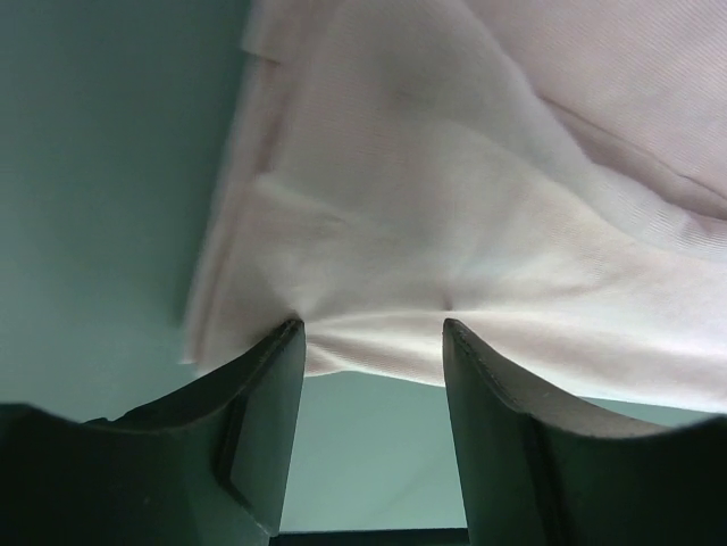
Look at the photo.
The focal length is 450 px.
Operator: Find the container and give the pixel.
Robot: Not found.
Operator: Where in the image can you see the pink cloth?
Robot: column 477, row 216
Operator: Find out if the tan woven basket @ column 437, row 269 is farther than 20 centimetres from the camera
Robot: Not in this picture.
